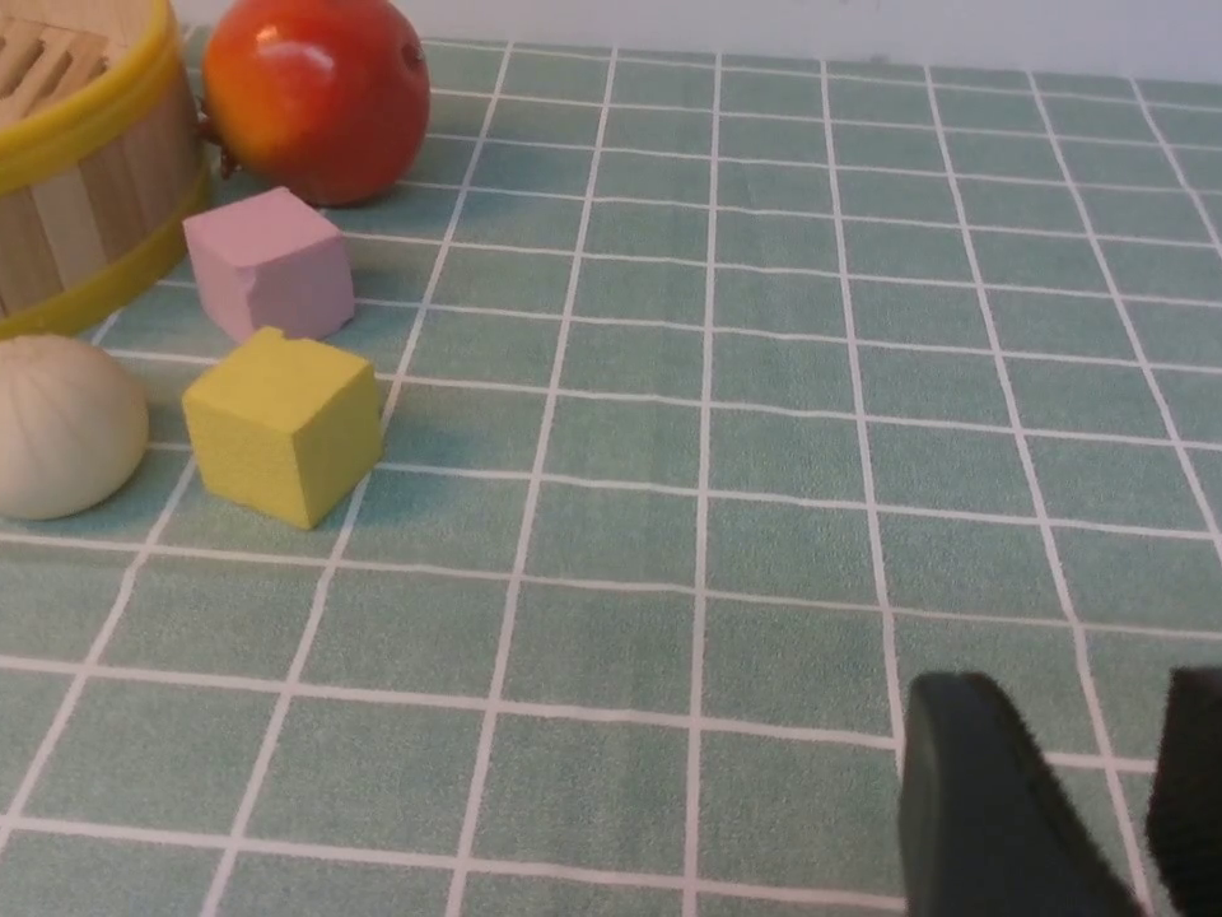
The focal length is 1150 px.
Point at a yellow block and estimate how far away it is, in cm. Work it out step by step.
Pixel: (283, 405)
Opposite edges: (188, 387), (377, 460)
Apparent span = √((377 - 188)² + (460 - 387)²) = 203 px
Actual span ≈ 5.3 cm
Depth = focal length · actual span / apparent span = 1150 · 5.3 / 203 = 30.0 cm
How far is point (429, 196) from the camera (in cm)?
43.8
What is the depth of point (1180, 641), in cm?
29.8
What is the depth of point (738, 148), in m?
0.478
